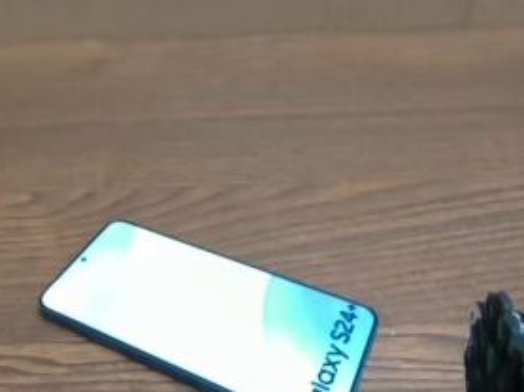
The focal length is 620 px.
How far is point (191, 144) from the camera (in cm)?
44.4
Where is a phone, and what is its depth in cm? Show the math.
Pixel: (251, 334)
Edges: (77, 257), (356, 381)
Span in the image = √((356 − 77)² + (381 − 257)²) = 305 px
Real span ≈ 15.0 cm
Depth = focal length × real span ÷ span in the image = 620 × 15.0 ÷ 305 = 30.5 cm
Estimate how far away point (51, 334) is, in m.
0.30
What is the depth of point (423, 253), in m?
0.34
